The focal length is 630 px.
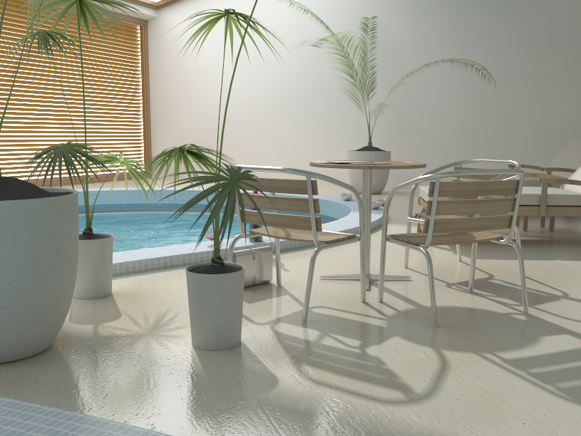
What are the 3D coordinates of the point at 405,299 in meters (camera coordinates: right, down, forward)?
(0.63, 0.45, 3.42)

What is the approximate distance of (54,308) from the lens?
99.4 inches

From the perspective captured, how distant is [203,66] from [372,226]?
22.9 ft

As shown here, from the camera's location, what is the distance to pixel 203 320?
8.55 ft

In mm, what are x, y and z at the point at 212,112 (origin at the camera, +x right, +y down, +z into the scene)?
(-1435, -1946, 11817)

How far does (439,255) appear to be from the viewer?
15.3ft

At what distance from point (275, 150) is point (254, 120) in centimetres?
68

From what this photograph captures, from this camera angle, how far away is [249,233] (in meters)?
3.45

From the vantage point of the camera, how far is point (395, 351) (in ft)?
8.51

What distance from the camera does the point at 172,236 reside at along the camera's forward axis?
7156 millimetres

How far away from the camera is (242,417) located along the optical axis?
78.8 inches

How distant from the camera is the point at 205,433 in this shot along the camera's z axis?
6.22 feet

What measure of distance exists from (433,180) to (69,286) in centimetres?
820

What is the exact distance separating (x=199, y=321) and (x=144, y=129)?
33.8 ft

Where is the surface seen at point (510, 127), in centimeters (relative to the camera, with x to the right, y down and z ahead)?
(333, -137, 947)

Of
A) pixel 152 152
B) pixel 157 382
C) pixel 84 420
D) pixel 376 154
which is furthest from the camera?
pixel 152 152

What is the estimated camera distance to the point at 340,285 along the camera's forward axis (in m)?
3.75

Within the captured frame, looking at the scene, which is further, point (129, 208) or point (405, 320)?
point (129, 208)

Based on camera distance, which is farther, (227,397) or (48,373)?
(48,373)

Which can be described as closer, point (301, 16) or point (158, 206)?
point (158, 206)

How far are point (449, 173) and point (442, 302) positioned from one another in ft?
2.69

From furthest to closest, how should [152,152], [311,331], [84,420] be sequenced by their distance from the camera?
[152,152] > [311,331] > [84,420]

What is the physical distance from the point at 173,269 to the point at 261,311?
1.18 metres
